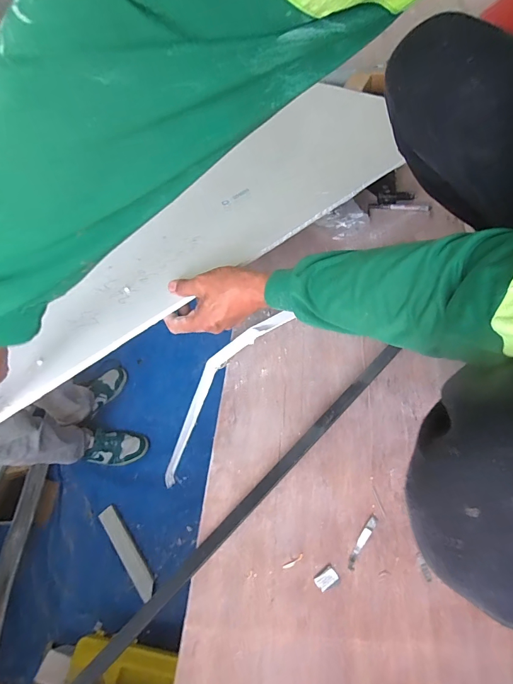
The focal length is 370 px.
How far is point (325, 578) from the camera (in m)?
0.497
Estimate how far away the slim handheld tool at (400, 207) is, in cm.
82.3
